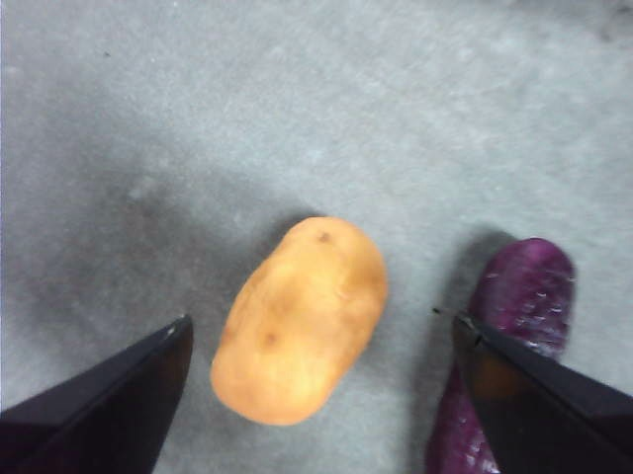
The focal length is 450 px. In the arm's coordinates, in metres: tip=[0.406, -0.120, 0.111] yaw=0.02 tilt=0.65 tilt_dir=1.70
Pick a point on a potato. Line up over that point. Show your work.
Potato: pixel (302, 321)
Where the gripper would land: (334, 339)
Gap right in the image ≈ -0.013 m
Gap up in the image ≈ 0.006 m
Image right, in the arm's axes = (cos(yaw), sin(yaw)) = (cos(0.02), sin(0.02)) = (1.000, 0.020)
Image up, in the arm's axes = (-sin(yaw), cos(yaw)) = (-0.020, 1.000)
Move = gap right * image right + gap up * image up = -0.013 * (1.000, 0.020) + 0.006 * (-0.020, 1.000) = (-0.013, 0.006) m
Target = tip + move = (0.406, -0.120) + (-0.013, 0.006) = (0.393, -0.114) m
Length of the move = sqrt((-0.013)^2 + 0.006^2) = 0.014 m
Already lined up (within 0.02 m)? 0.014 < 0.02, so yes
